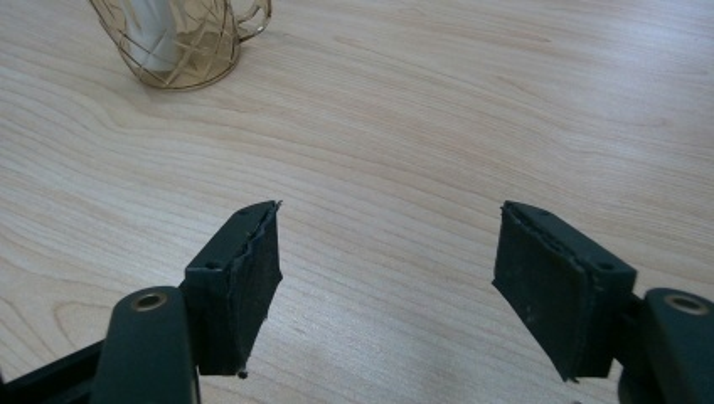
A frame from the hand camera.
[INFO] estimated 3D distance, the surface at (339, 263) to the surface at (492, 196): 8.3 cm
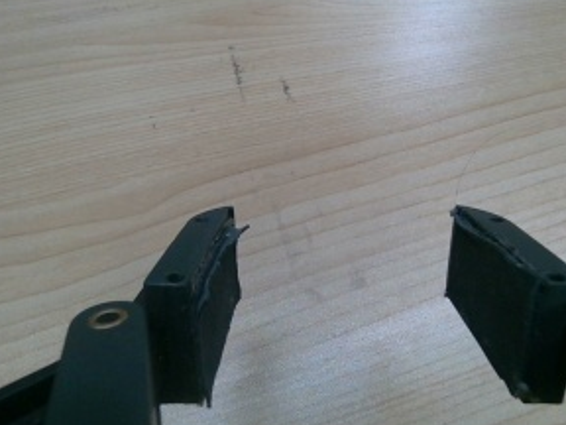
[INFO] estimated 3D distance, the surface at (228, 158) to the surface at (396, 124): 7.6 cm
